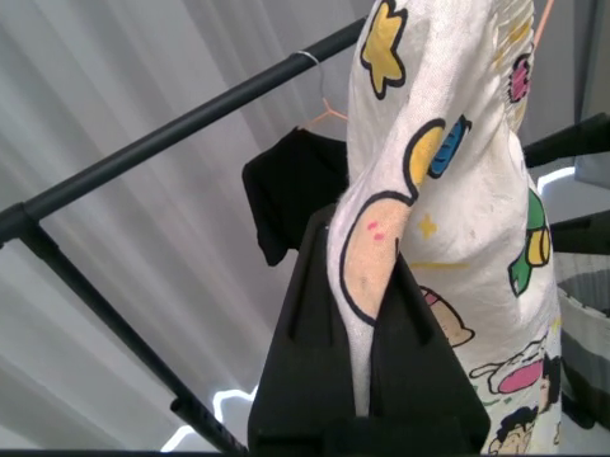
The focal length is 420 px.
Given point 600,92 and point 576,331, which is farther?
point 600,92

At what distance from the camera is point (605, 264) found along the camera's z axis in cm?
105.3

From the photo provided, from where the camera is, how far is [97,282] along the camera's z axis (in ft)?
3.770

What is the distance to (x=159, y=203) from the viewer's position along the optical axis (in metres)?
1.134

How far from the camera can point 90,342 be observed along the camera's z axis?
1.208 metres

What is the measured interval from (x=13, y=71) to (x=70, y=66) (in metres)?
0.108

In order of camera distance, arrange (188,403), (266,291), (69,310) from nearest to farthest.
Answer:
1. (188,403)
2. (69,310)
3. (266,291)

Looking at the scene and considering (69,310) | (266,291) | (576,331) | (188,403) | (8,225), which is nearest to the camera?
(8,225)

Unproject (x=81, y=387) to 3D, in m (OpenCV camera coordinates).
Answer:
(-0.677, 0.486, 1.253)

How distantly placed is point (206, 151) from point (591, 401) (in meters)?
1.181

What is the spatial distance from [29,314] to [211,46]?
0.844 metres

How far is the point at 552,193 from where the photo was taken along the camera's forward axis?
1671 millimetres

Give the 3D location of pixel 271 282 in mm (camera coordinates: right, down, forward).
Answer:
(-114, 186, 1418)

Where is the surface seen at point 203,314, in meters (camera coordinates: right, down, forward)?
(-0.329, 0.281, 1.353)

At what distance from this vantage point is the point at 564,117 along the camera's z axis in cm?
166.9

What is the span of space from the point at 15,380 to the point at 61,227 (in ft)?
1.567

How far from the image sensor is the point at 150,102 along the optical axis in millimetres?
994

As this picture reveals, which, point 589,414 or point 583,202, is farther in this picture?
point 583,202

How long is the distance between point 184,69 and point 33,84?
321 millimetres

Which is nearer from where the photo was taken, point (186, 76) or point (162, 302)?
point (186, 76)

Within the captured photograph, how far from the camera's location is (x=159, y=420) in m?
1.442

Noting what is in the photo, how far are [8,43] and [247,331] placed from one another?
3.457ft

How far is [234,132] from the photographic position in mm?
1131
